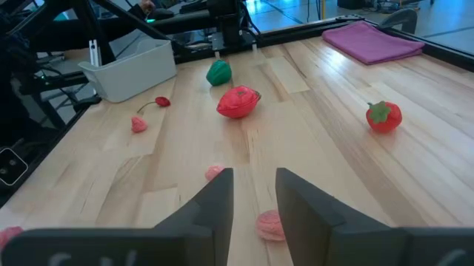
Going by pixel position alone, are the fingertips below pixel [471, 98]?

yes

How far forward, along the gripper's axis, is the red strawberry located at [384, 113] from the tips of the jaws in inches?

7.2 inches

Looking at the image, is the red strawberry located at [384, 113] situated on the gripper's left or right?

right

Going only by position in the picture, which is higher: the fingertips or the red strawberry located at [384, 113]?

the red strawberry located at [384, 113]

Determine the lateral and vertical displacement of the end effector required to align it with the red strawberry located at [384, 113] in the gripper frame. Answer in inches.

6.6 inches to the right, then 0.9 inches down

